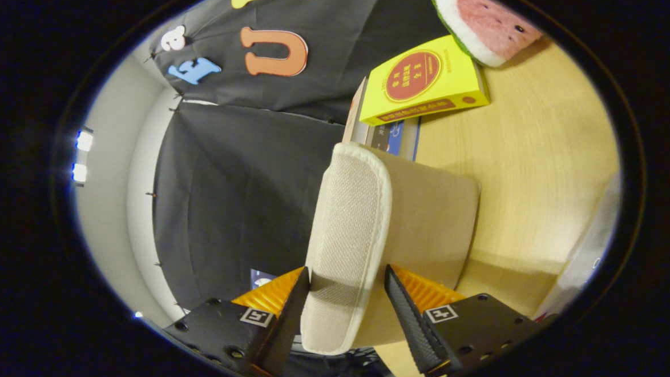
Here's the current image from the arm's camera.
[request] In this photo, does the storage box at (379,229) lie less than 300 mm from the point the shot was taken from?
[reply] Yes.
[request] Would you say the spot at (497,129) or the spot at (239,116) is farther from the camera?
[reply] The spot at (239,116) is further.
[request] Could you estimate how far the spot at (411,61) is from the camera?
[reply] Its depth is about 233 mm.
[request] Order the spot at (248,207) and the spot at (338,181) by distance to the camera: which is closest?
[reply] Should be the spot at (338,181).
[request] Kindly provide the distance between the spot at (411,61) and the storage box at (379,229).
[reply] Just about 335 mm.
[request] Along the viewing direction, how far away is the spot at (278,251)?
[reply] 1019 mm or so.
